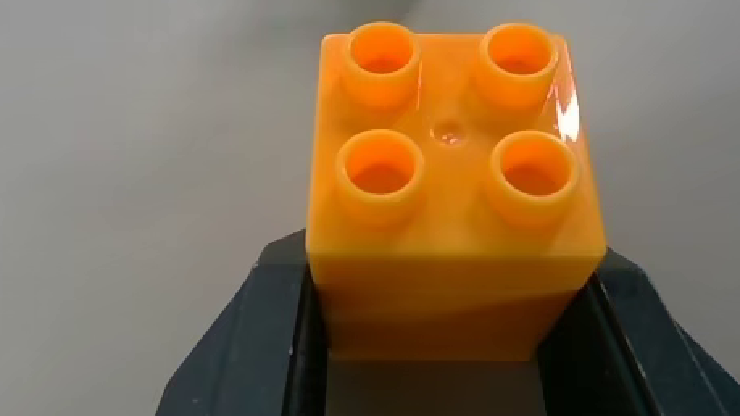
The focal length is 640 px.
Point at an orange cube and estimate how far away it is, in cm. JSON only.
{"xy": [457, 237], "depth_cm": 7.0}
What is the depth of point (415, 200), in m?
0.070
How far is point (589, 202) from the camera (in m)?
0.073
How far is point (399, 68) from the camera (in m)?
0.083
